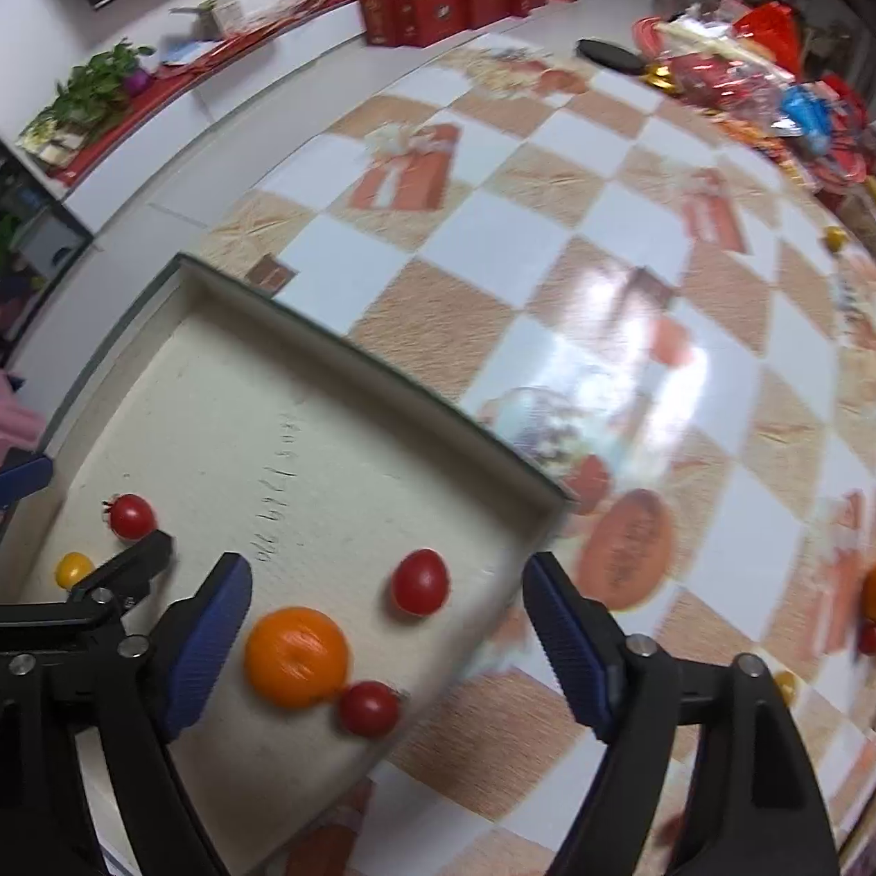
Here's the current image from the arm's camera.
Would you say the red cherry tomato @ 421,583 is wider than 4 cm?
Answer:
no
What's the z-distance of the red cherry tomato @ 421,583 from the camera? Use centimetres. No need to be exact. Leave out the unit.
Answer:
14
